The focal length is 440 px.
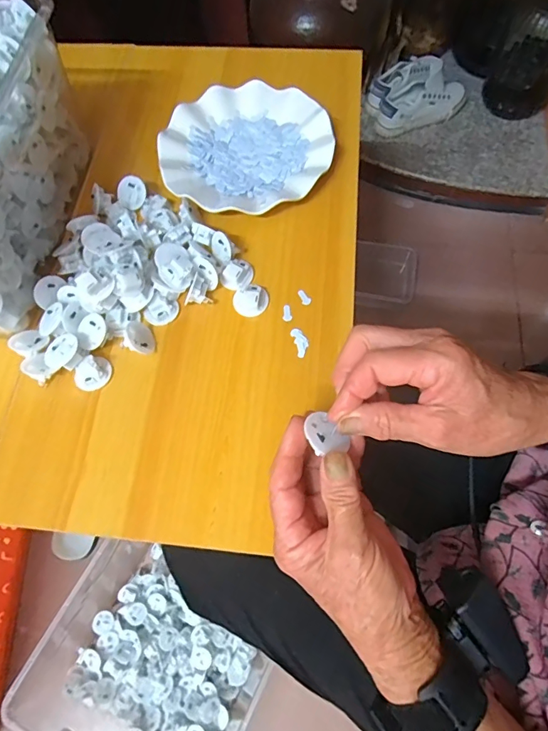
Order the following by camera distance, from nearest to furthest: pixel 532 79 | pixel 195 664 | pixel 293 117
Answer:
pixel 293 117
pixel 195 664
pixel 532 79

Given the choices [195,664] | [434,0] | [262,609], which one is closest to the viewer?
[262,609]

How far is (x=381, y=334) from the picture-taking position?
0.281 metres

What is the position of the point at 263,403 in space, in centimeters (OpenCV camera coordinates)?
(-0.9, 3.3, 38.1)

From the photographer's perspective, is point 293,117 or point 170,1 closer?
point 293,117

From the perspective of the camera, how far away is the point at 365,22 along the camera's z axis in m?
1.024

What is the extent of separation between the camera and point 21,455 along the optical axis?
37.3 centimetres

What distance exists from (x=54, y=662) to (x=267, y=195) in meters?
0.772

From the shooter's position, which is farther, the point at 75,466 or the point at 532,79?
the point at 532,79

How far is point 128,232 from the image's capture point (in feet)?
1.389

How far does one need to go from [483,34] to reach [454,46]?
10.3 cm

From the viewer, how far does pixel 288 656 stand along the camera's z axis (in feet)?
1.212

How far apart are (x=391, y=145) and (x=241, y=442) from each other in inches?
39.62

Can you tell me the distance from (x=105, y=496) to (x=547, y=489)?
0.352 metres

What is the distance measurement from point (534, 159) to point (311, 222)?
945mm

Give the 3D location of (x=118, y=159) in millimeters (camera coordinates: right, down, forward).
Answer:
(-206, -273, 587)

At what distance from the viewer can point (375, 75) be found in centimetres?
113.6

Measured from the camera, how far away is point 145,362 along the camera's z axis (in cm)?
40.3

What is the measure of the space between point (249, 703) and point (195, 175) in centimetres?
77.8

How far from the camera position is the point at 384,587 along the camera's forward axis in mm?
258

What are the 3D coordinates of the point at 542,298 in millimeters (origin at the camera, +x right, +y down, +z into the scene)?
(610, -153, 1007)

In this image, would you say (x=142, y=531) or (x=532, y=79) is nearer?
(x=142, y=531)

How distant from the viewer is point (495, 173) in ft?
3.474
